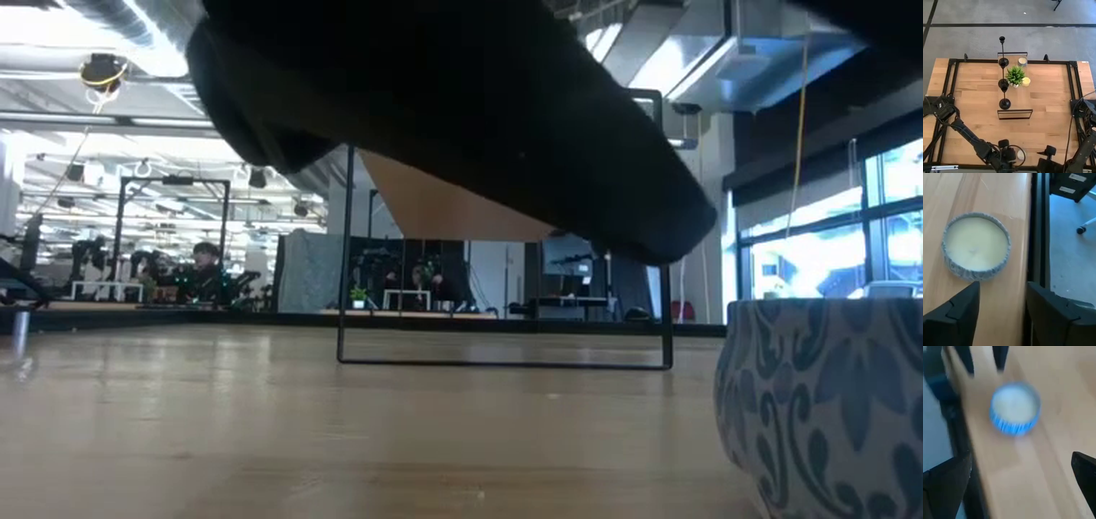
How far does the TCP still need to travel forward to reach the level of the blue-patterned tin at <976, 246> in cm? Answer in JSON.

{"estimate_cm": 3.7}

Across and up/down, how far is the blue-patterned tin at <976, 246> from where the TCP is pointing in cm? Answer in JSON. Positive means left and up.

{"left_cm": 2.1, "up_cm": 2.0}

